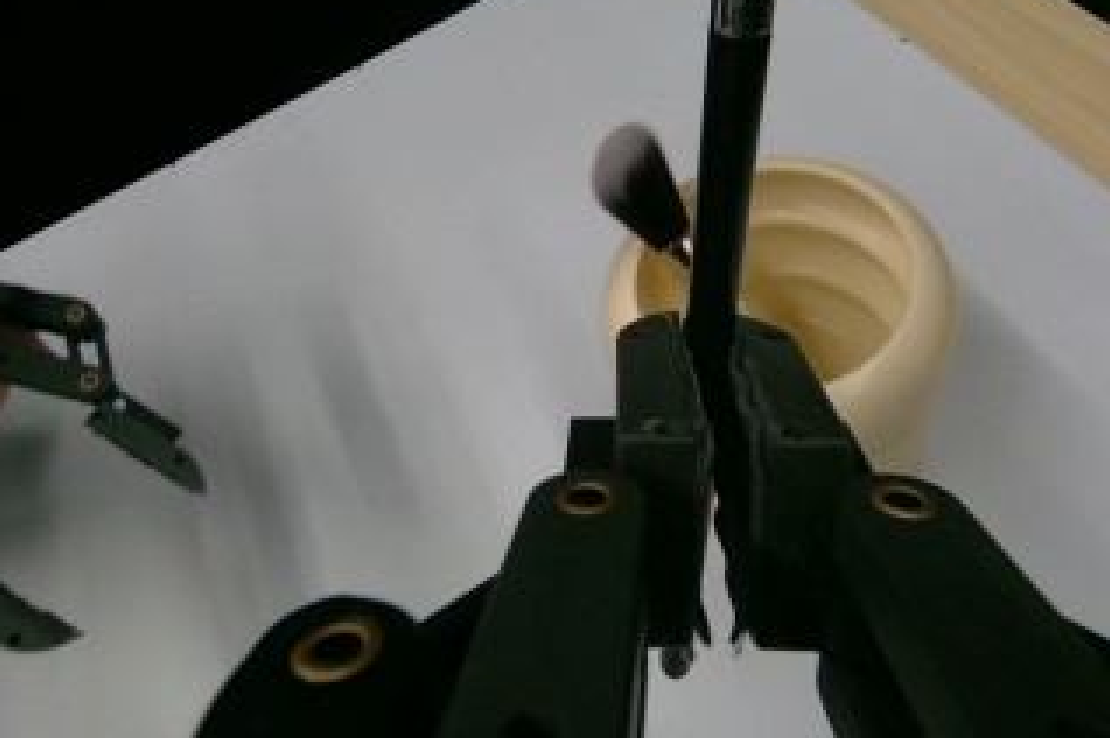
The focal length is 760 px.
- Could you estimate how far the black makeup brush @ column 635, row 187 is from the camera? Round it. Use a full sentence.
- The camera's distance to the black makeup brush @ column 635, row 187 comes out to 21 cm.
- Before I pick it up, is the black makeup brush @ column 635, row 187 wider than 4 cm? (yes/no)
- No
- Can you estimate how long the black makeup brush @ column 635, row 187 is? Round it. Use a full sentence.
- Judging from the image, the black makeup brush @ column 635, row 187 is about 4 cm long.
